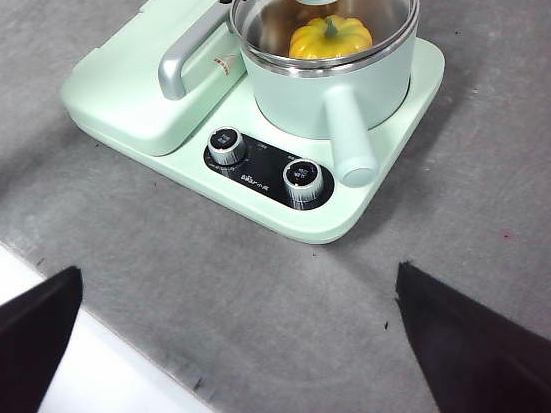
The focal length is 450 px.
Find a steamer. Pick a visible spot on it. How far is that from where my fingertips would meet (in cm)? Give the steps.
Where the fingertips would meet: at (242, 279), depth ≈ 12.3 cm
Steamer: at (331, 98), depth ≈ 36.7 cm
Ahead = object depth - fingertip depth = 36.7 - 12.3 = 24.4 cm
Right of the fingertips ≈ 7.4 cm
Down from the fingertips ≈ -8.9 cm
Straight-line distance = √(ahead² + right² + down²) = √(24.4² + 7.4² + (-8.9)²) = 27.0 cm
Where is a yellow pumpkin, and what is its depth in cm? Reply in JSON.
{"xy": [329, 37], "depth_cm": 42.5}
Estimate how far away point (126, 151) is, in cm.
48.3
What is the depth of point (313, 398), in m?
0.346
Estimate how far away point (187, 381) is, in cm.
37.2
